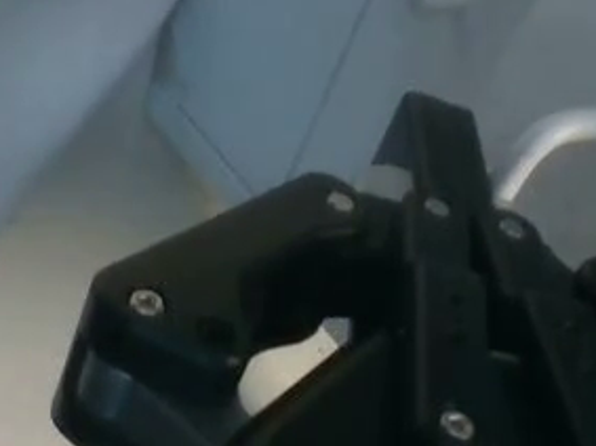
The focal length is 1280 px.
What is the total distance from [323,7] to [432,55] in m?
0.059

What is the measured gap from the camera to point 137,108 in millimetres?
582

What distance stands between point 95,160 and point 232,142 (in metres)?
0.080

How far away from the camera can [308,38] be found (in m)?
0.496

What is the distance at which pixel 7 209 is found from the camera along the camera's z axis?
1.819 ft

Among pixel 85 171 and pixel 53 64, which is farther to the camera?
pixel 85 171

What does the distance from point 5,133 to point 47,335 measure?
15.9cm

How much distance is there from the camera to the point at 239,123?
53.8 centimetres

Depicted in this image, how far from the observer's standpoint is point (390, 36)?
46.2 cm

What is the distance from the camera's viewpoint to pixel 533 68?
414 millimetres

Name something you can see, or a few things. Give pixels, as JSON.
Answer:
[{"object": "curved handle", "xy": [567, 135]}]

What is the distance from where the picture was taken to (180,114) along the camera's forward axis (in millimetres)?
571

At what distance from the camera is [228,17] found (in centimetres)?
53.3

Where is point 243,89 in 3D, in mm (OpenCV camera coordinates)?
(-23, -55, 532)

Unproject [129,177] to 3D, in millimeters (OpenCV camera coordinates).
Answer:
(-80, -22, 611)

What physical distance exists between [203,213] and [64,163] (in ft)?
0.338
